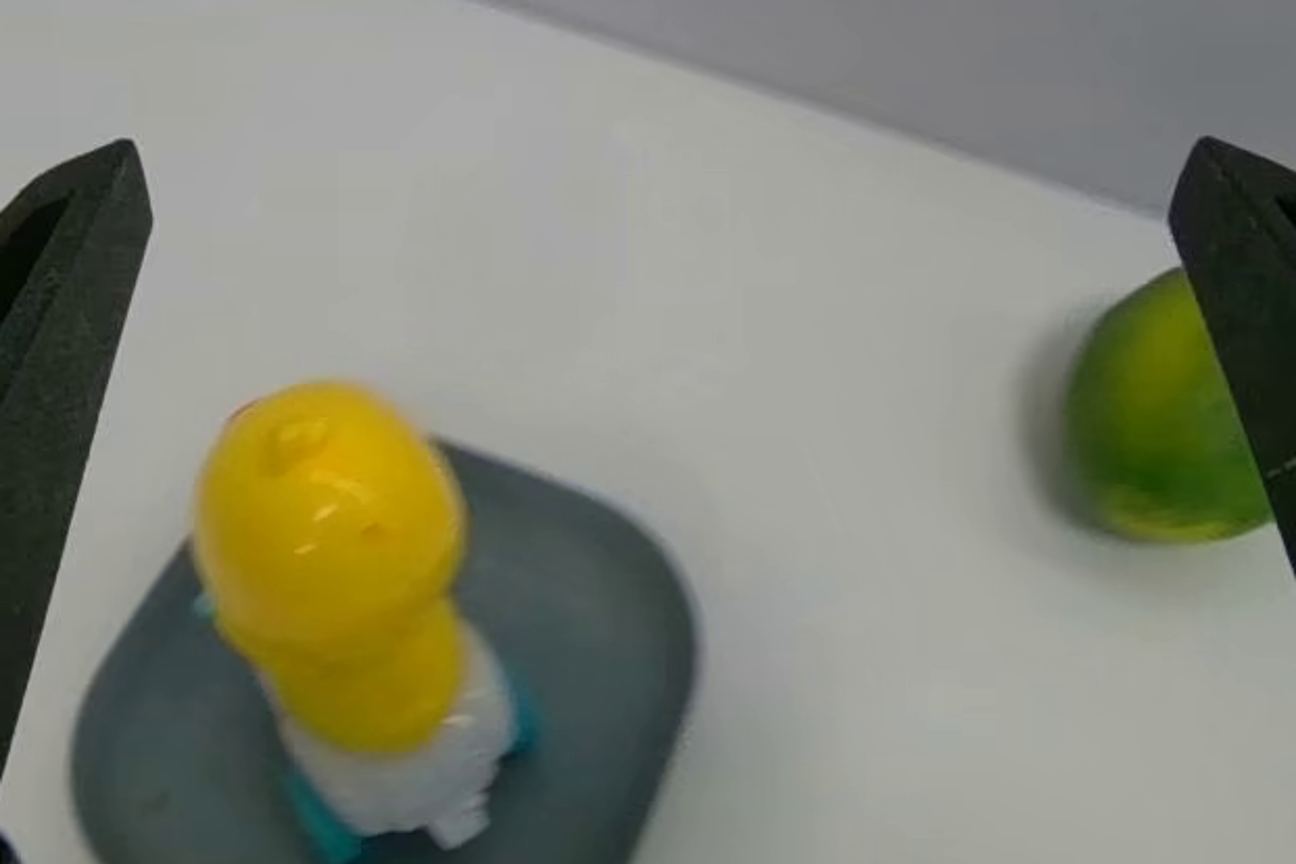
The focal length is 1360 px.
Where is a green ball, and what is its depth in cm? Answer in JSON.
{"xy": [1155, 428], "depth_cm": 34.0}
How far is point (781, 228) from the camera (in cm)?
45.6
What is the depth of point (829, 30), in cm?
46.5
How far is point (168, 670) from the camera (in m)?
0.341
